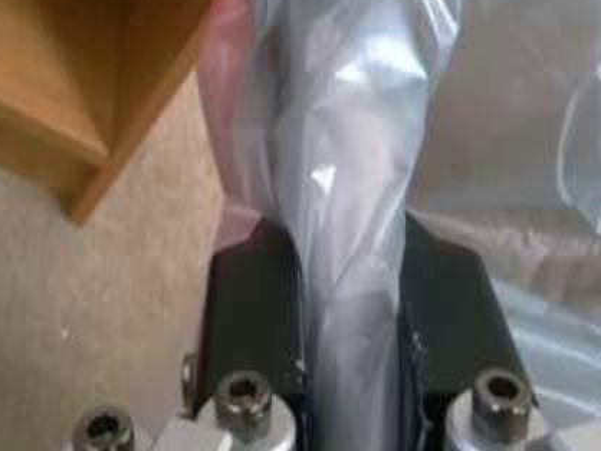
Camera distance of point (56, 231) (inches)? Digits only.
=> 19.8
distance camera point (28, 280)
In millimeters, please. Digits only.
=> 474
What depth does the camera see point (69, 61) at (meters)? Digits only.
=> 0.481
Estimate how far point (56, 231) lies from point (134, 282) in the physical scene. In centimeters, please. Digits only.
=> 6.6
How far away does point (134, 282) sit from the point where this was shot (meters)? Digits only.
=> 0.537
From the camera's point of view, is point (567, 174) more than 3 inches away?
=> Yes.
